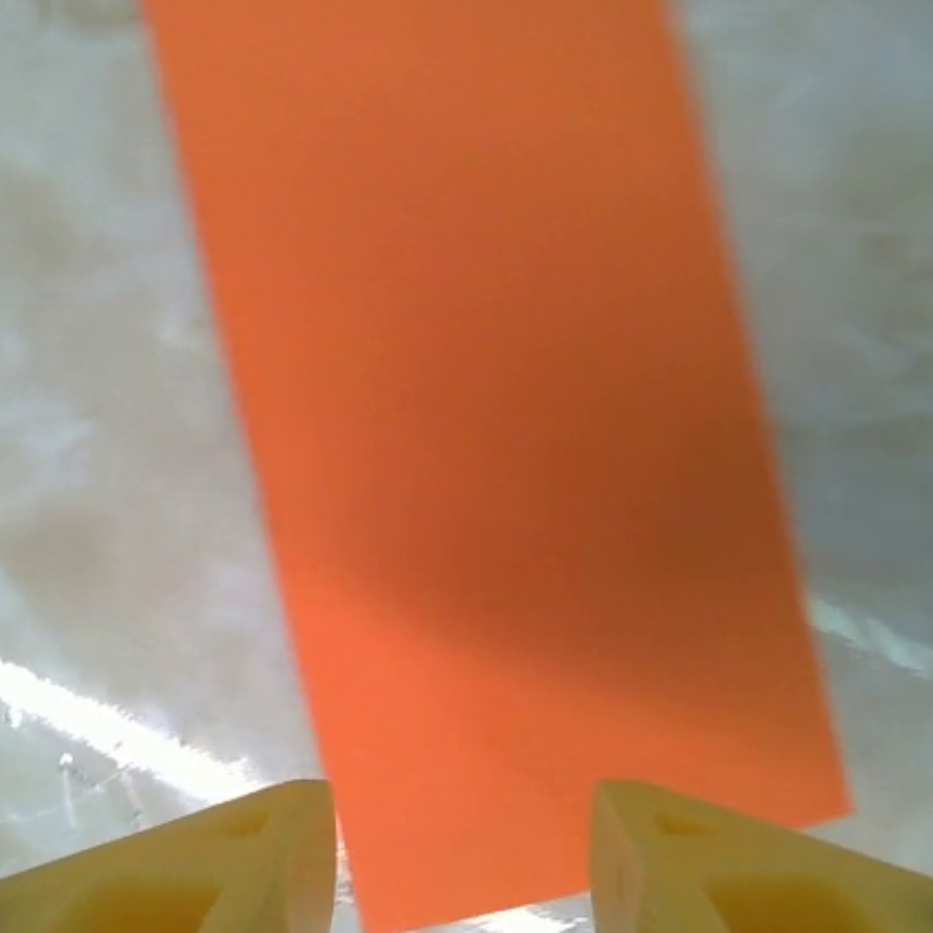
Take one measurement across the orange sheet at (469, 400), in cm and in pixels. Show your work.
True span ≈ 9.7 cm
Opposite edges: (253, 450), (743, 337)
Span in pixels = √((743 - 253)² + (450 - 337)²) = 503 px
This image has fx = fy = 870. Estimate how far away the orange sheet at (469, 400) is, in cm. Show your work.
Depth = focal length × true span / span in pixels = 870 × 9.7 / 503 = 16.8 cm
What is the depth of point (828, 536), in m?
0.165
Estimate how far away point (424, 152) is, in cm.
16.4
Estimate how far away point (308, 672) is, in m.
0.170
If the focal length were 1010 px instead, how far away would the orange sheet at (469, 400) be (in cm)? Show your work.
Depth = focal length × true span / span in pixels = 1010 × 9.7 / 503 = 19.5 cm
